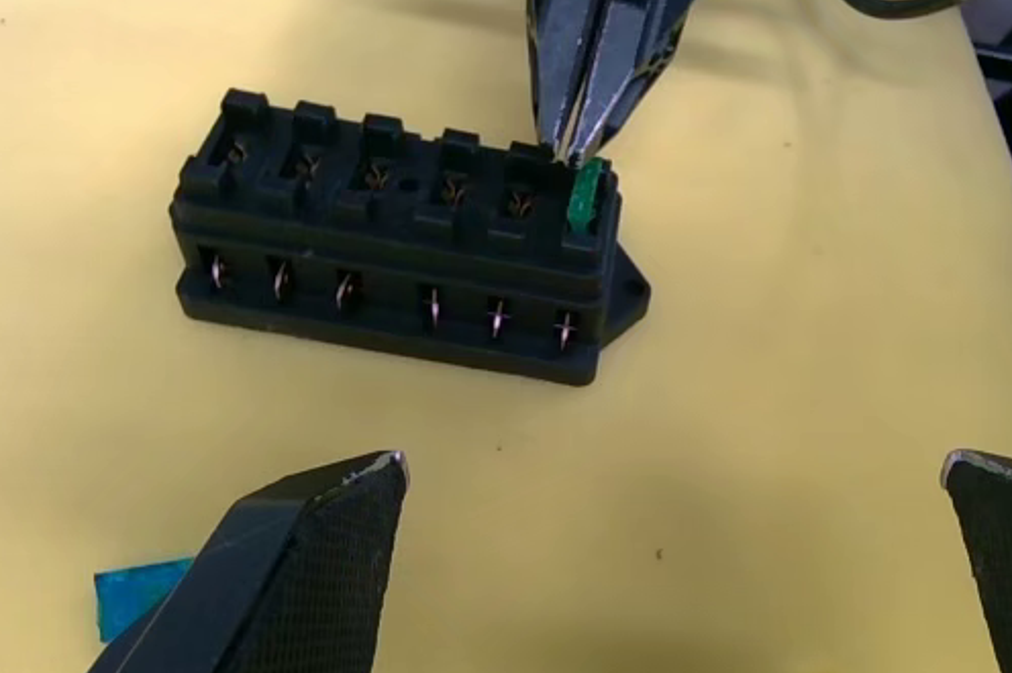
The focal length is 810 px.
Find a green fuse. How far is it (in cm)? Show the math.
Pixel: (582, 213)
Edge pixels: (577, 232), (590, 161)
Span in pixels = √((590 − 577)² + (232 − 161)²) = 72 px
True span ≈ 1.5 cm
Distance from the camera = focal length × true span / span in pixels = 810 × 1.5 / 72 = 16.9 cm
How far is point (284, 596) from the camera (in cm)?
6.7
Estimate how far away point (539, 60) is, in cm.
16.4
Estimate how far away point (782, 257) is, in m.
0.215
